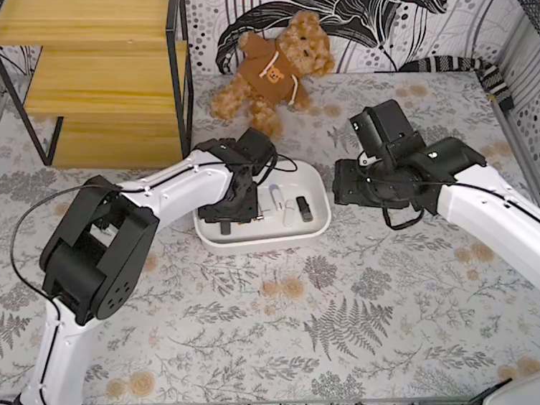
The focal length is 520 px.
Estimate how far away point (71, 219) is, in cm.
56.3
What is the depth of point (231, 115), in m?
1.103
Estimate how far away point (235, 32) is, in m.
1.189
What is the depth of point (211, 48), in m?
1.223
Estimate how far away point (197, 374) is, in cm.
82.7
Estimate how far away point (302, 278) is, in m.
0.925
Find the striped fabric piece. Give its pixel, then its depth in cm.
(490, 72), 123.2 cm
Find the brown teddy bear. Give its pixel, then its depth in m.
(271, 76), 1.125 m
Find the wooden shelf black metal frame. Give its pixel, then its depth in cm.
(111, 40), 81.2 cm
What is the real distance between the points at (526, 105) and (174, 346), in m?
0.917
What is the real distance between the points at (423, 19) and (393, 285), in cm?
59.0
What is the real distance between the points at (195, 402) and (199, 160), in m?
0.393
